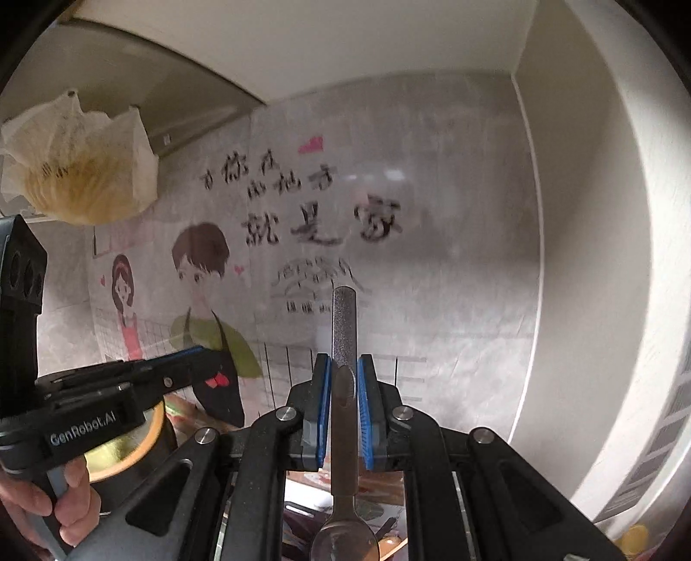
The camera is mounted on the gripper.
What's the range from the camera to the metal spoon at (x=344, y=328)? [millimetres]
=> Approximately 131 millimetres.
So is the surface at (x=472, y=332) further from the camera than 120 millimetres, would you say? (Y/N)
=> Y.
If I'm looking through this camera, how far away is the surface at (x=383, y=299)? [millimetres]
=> Approximately 326 millimetres.
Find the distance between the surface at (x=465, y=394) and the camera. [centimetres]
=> Approximately 31 centimetres.
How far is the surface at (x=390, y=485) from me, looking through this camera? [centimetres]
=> Approximately 37 centimetres.
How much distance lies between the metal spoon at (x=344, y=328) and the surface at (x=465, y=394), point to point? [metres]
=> Approximately 0.27 metres.
